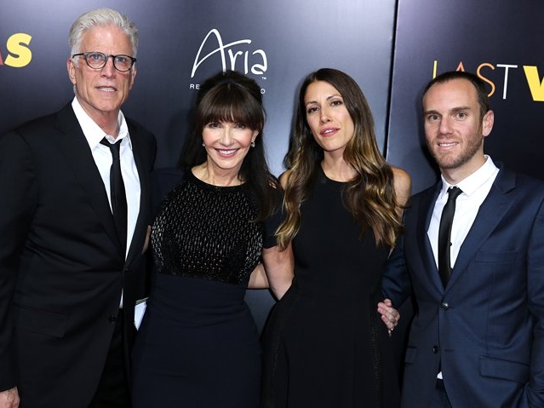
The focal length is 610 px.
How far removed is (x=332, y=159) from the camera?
2.71m

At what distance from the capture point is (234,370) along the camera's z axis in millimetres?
2327

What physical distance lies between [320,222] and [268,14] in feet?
3.74

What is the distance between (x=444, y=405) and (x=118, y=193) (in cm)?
145

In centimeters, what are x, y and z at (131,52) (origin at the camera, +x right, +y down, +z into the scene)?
(-53, -57, 230)

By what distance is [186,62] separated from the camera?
120 inches

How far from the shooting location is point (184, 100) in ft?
10.1

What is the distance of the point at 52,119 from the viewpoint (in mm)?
2162

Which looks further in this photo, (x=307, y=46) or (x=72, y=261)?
(x=307, y=46)

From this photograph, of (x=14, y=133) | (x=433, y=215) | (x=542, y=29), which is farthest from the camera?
(x=542, y=29)

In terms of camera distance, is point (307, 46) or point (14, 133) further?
point (307, 46)

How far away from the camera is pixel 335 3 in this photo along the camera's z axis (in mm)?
3036

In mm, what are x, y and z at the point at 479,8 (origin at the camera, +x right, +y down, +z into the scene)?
(1025, -966, 2999)

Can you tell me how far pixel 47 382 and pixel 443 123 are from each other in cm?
178

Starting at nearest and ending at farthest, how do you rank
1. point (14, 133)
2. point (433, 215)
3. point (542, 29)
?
point (14, 133) → point (433, 215) → point (542, 29)

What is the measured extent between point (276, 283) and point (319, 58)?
3.83 ft

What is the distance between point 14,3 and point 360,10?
1721 millimetres

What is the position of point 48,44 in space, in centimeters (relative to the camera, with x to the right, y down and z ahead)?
(-112, -79, 304)

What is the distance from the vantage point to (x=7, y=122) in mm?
3077

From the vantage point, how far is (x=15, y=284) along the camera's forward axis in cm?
208

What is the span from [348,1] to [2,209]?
1.94m

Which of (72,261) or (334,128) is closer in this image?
(72,261)

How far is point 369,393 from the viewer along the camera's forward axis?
2.46 m
